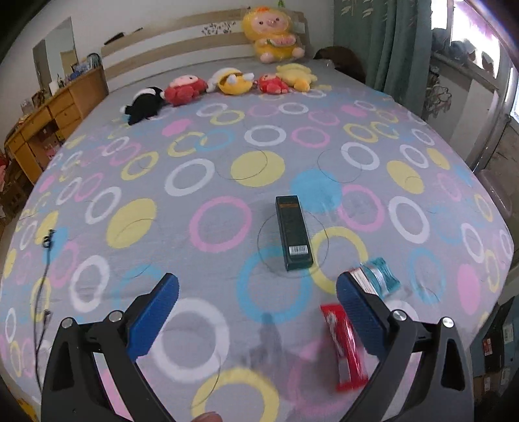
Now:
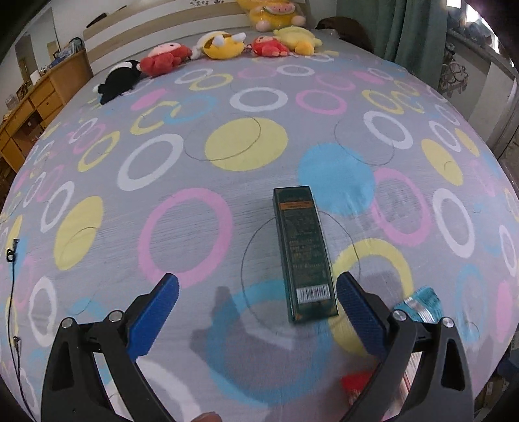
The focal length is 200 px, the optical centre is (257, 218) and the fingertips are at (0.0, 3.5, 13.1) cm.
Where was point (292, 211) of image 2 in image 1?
[286, 208]
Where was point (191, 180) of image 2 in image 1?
[223, 191]
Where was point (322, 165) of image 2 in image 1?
[307, 183]
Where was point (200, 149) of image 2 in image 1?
[227, 171]
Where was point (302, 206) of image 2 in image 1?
[292, 206]
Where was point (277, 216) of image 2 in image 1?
[278, 211]
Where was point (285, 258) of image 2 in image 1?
[282, 232]
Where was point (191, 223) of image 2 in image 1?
[226, 216]
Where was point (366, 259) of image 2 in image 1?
[332, 238]
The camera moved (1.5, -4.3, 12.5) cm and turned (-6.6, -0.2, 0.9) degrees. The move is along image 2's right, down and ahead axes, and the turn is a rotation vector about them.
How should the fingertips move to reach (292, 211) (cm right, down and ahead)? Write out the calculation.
Same point in image 1: (286, 208)
Lens distortion: small
Corrected for the turn = (286, 208) rotated by (6.6, 0.2, -0.9) degrees = (287, 184)
Parallax in y = 184 - 211 = -27 px
Pixels from centre = 184 - 218 = -34 px
Depth = (focal length * move down - pixels from centre * move ahead) / parallax = (200 * (-4.3) - (-34) * 12.5) / (-27) = (-860 - (-425)) / (-27) = -435 / (-27) = 16.1 cm
Right of the camera = (x - centre x) * depth / focal length = (292 - 257) * 16.1 / 200 = 2.8 cm
Down from the camera = (y - centre y) * depth / focal length = (211 - 218) * 16.1 / 200 = -0.6 cm
Offset = (right, down, depth) - fingertips = (2.8, -0.6, 16.1) - (0.0, 3.5, 13.1) = (2.8, -4.1, 3.0) cm
Between the fingers? no
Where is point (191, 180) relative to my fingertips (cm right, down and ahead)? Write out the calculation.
Same point in image 1: (223, 191)
Lens distortion: too large to triangulate
Depth: about 21.4 cm
Right of the camera: about -7.4 cm
Down from the camera: about -4.2 cm
Offset = (right, down, depth) - fingertips = (-7.4, -4.2, 21.4) - (0.0, 3.5, 13.1) = (-7.4, -7.7, 8.3) cm
Between the fingers? no
